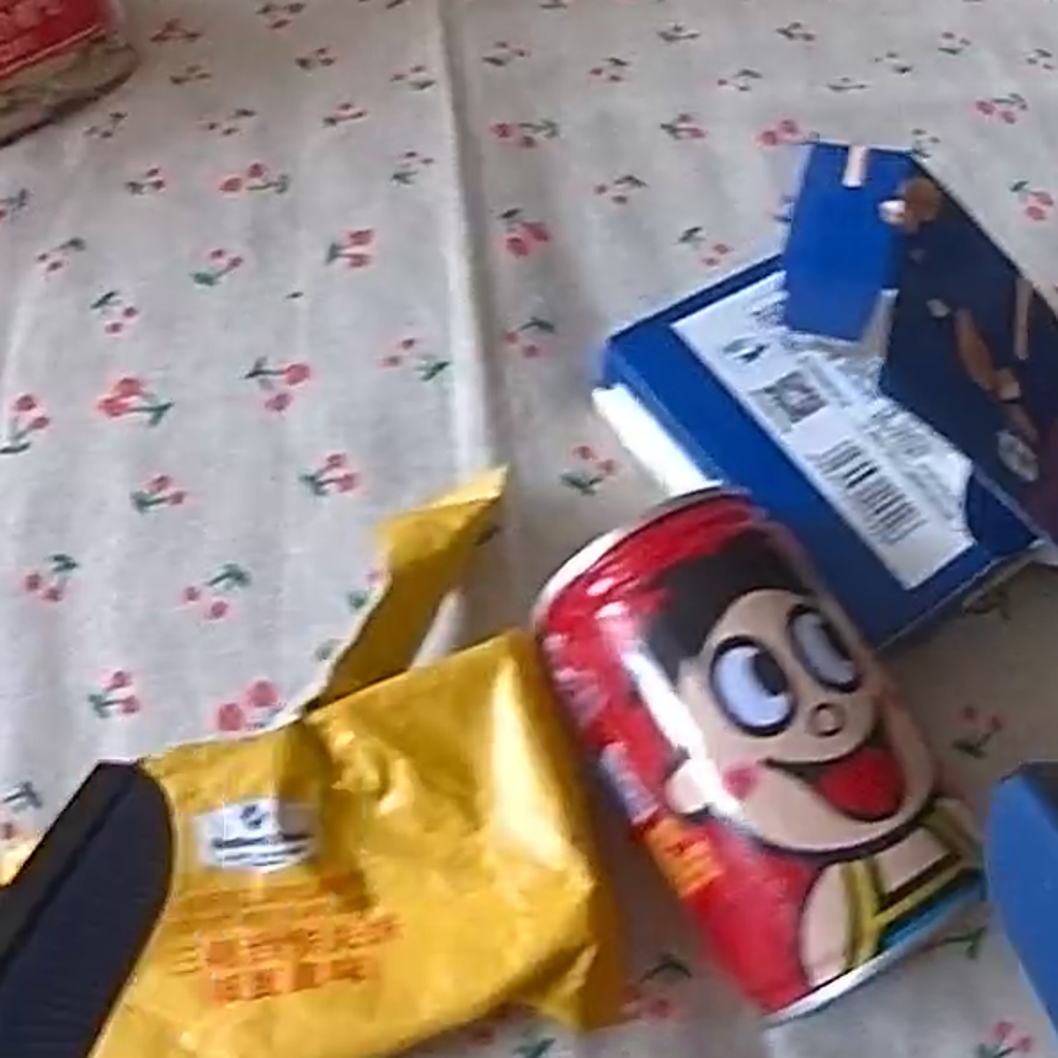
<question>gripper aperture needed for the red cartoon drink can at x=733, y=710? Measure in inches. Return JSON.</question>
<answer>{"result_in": 1.9}</answer>
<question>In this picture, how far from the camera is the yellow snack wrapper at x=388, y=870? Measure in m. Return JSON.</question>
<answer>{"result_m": 0.186}</answer>
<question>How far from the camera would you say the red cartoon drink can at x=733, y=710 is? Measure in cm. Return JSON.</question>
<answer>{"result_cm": 17.0}</answer>
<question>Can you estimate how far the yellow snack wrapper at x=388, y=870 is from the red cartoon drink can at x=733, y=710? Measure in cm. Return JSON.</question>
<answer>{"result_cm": 6.9}</answer>
